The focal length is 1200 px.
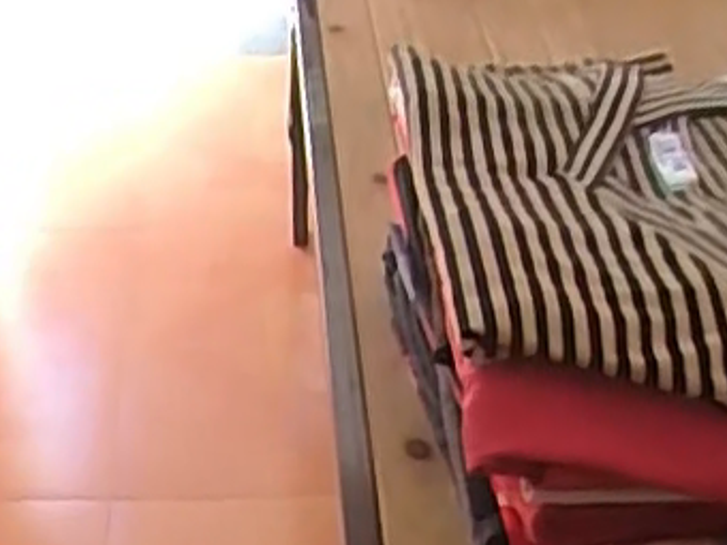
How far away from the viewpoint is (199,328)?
1.478 m

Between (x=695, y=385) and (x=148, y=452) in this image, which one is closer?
(x=695, y=385)

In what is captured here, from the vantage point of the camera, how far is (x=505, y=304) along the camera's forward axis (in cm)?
51.0

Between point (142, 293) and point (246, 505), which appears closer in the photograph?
point (246, 505)

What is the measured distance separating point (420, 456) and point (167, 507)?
1.797 feet

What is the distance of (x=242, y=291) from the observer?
1533mm

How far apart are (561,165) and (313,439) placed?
0.701 metres

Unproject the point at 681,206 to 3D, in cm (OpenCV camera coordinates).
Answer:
(14.8, -3.0, 59.6)

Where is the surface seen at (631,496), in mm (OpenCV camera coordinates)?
(109, 93, 504)

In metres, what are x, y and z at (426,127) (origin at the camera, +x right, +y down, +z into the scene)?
(0.031, -0.075, 0.645)

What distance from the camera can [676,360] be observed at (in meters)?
0.493

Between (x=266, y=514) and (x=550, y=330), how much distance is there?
0.729 metres

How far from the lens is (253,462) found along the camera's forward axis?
1.263 m

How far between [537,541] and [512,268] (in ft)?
0.393

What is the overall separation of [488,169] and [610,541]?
0.635 ft

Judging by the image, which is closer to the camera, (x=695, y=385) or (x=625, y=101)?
(x=695, y=385)

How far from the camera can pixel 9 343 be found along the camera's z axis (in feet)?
4.655

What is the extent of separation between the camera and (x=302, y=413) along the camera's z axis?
4.343ft

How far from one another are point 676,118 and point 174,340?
888mm

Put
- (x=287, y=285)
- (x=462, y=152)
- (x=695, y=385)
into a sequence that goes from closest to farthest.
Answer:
(x=695, y=385) < (x=462, y=152) < (x=287, y=285)

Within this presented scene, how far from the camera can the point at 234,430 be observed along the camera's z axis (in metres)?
1.320

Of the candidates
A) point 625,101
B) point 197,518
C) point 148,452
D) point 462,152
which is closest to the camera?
point 462,152

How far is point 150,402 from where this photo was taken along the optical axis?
134.0 cm
